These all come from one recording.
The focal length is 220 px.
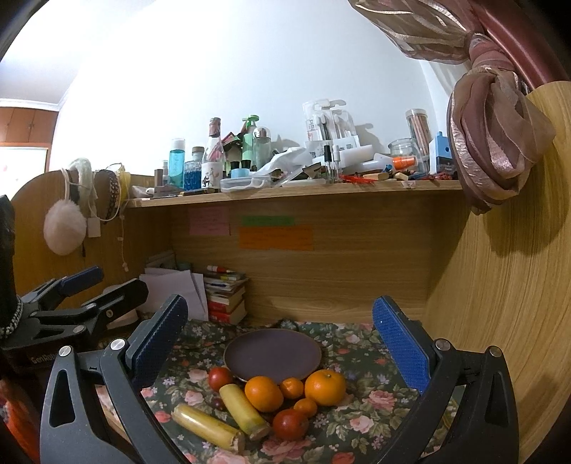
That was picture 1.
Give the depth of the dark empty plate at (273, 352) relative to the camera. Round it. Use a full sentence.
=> The estimated depth of the dark empty plate at (273, 352) from the camera is 42 cm.
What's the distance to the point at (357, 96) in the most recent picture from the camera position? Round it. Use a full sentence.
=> The camera is separated from the point at (357, 96) in the most recent picture by 48 cm.
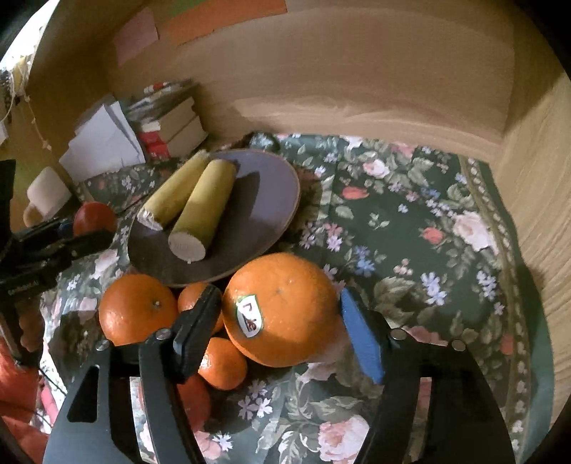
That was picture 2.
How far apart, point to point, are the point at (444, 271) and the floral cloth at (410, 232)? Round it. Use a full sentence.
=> As the crow flies, the point at (444, 271) to the floral cloth at (410, 232) is 5 cm.
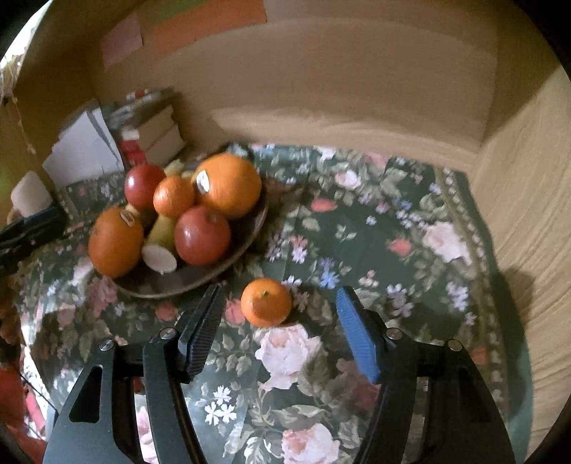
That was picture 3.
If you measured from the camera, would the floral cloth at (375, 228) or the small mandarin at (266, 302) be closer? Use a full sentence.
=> For the floral cloth at (375, 228) versus the small mandarin at (266, 302), closer to the camera is the small mandarin.
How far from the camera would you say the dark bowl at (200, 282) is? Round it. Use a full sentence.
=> The z-distance from the camera to the dark bowl at (200, 282) is 15 cm.
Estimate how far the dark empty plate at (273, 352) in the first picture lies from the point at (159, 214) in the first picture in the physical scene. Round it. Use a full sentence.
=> Between the point at (159, 214) in the first picture and the dark empty plate at (273, 352) in the first picture, the distance is 53 cm.
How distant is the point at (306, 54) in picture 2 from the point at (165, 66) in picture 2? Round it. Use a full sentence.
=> The point at (306, 54) in picture 2 lies at a distance from the point at (165, 66) in picture 2 of about 27 cm.
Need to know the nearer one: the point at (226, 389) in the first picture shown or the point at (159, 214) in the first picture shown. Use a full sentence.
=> Out of the point at (226, 389) in the first picture shown and the point at (159, 214) in the first picture shown, closest to the camera is the point at (226, 389) in the first picture shown.
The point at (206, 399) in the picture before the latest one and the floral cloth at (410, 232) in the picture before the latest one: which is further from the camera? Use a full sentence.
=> Of the point at (206, 399) in the picture before the latest one and the floral cloth at (410, 232) in the picture before the latest one, the camera is farther from the floral cloth at (410, 232) in the picture before the latest one.
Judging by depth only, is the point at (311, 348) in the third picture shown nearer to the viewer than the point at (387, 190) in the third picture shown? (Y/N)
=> Y
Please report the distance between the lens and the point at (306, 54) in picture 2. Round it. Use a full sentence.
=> From where the picture was taken, the point at (306, 54) in picture 2 is about 22 cm away.
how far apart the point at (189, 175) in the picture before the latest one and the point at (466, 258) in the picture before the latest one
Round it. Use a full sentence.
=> The distance from the point at (189, 175) in the picture before the latest one to the point at (466, 258) in the picture before the latest one is 29 cm.
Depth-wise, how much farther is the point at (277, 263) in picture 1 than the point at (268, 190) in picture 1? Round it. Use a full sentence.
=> The difference in camera distance, the point at (277, 263) in picture 1 minus the point at (268, 190) in picture 1, is 24 cm.
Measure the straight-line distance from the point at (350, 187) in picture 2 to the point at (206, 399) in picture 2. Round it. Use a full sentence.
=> Between the point at (350, 187) in picture 2 and the point at (206, 399) in picture 2, the distance is 22 cm.
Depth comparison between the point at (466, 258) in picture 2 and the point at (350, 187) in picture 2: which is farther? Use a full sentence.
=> Of the point at (466, 258) in picture 2 and the point at (350, 187) in picture 2, the one with the larger depth is the point at (350, 187) in picture 2.
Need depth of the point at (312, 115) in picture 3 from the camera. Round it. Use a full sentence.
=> The point at (312, 115) in picture 3 sits 28 cm from the camera.
